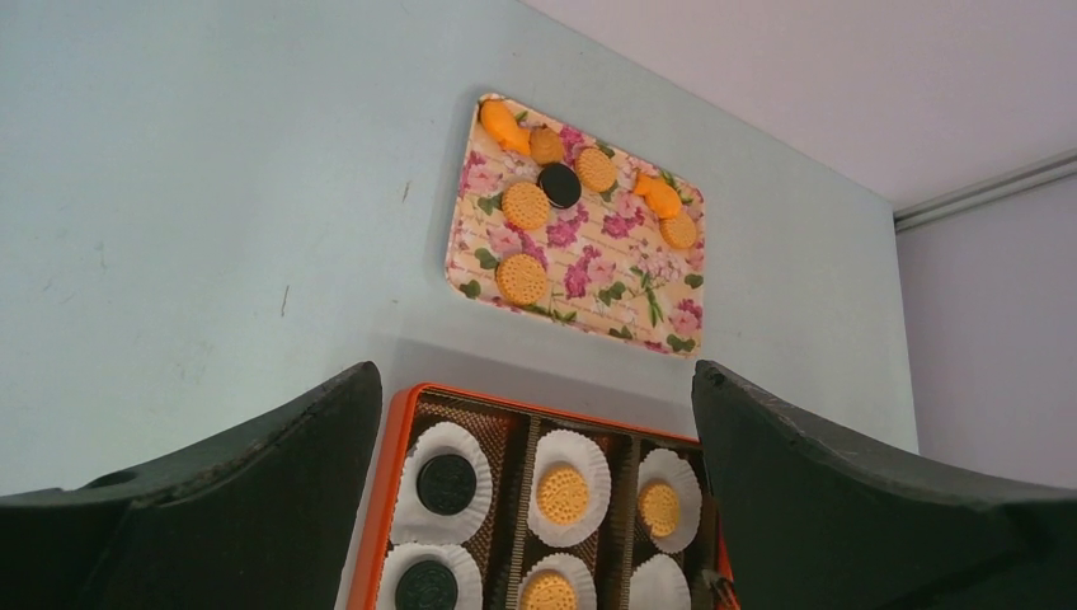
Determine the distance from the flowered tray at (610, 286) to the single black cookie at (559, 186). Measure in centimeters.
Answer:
11.5 centimeters.
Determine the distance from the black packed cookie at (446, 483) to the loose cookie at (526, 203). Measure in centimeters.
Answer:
26.5 centimeters.
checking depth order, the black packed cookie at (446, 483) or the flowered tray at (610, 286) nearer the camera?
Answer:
The black packed cookie.
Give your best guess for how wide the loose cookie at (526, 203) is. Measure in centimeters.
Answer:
4.9 centimeters.
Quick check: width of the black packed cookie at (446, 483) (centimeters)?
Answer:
4.7 centimeters.
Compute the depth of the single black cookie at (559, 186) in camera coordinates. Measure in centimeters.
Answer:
54.9 centimeters.
